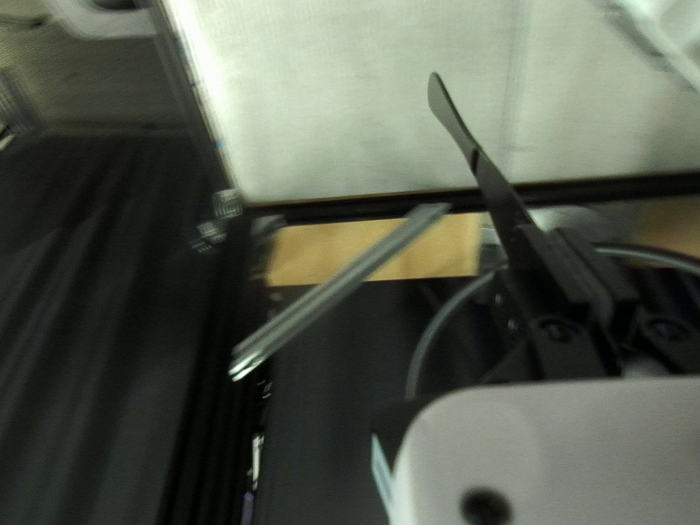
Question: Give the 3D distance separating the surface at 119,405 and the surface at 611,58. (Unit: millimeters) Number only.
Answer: 882

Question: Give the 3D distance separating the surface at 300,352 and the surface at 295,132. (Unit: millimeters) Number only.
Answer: 520

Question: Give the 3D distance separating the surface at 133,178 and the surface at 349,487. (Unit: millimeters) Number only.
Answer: 980

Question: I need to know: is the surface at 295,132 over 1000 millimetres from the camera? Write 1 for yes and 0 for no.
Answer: 0

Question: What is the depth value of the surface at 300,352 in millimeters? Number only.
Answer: 979

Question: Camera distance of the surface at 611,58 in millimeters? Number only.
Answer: 501

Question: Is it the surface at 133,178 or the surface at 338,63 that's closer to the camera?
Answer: surface at 338,63

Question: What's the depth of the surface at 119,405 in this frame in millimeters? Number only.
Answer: 907

